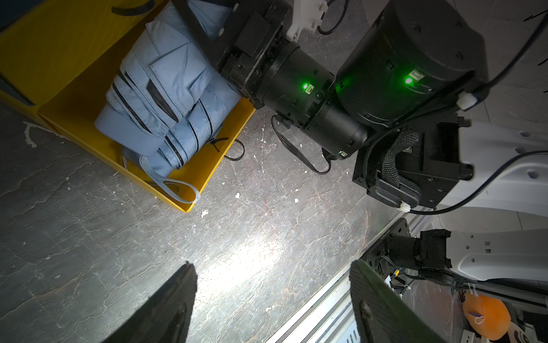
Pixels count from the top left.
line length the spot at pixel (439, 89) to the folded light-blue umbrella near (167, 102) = 19.8 centimetres.
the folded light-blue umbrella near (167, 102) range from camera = 17.6 centimetres.
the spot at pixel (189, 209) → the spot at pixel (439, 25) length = 22.6 centimetres.
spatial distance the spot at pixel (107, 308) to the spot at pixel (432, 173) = 32.3 centimetres.
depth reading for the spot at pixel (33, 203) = 19.4 centimetres.
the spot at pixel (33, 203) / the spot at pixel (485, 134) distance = 39.3 centimetres.
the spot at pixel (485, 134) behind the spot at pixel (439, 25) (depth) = 4.8 centimetres.
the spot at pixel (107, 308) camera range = 21.6 centimetres.
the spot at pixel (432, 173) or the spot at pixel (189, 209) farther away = The spot at pixel (189, 209).
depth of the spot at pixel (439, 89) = 11.7 centimetres.
